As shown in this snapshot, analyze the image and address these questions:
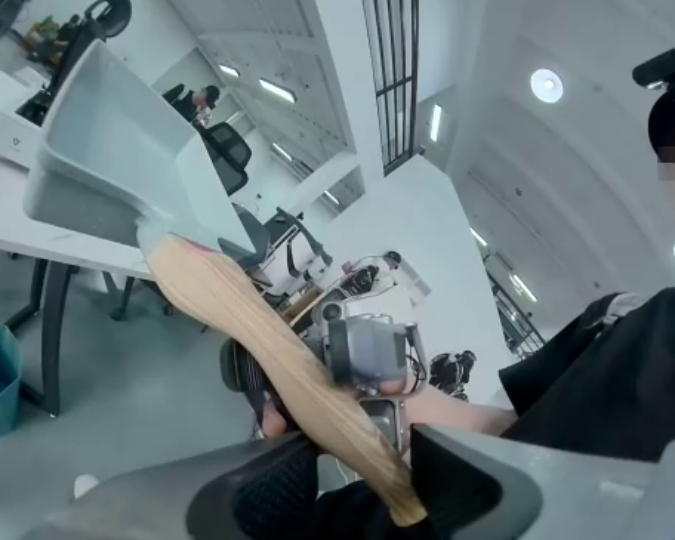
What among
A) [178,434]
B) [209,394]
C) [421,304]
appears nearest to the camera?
[178,434]

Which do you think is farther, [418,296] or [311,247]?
[418,296]

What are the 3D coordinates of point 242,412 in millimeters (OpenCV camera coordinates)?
(-611, 849, 1152)

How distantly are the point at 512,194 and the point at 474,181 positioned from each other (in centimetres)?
114.9

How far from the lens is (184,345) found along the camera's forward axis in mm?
1250

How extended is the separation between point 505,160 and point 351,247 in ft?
13.41

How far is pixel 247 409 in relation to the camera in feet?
3.91

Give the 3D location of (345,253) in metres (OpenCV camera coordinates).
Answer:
(0.130, -0.268, 3.658)

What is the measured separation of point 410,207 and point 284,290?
2441mm

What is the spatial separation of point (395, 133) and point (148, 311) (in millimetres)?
3958

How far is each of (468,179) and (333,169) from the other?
4.42 meters

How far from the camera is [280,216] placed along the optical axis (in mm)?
2569

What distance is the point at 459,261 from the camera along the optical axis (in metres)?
3.20

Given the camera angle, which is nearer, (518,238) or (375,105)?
(375,105)

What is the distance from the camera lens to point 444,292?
122.59 inches

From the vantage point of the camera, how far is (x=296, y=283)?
3067 mm

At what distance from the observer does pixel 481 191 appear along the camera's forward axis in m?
5.31

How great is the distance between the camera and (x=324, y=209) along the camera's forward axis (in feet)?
19.98

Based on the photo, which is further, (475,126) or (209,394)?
(475,126)

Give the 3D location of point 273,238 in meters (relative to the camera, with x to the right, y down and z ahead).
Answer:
(-0.724, -0.360, 2.524)

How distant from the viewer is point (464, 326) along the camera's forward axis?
9.550 ft

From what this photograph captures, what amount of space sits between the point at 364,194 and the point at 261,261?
8.984 feet

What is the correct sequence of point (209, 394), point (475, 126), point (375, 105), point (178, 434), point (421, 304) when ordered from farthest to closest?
point (475, 126), point (421, 304), point (375, 105), point (209, 394), point (178, 434)
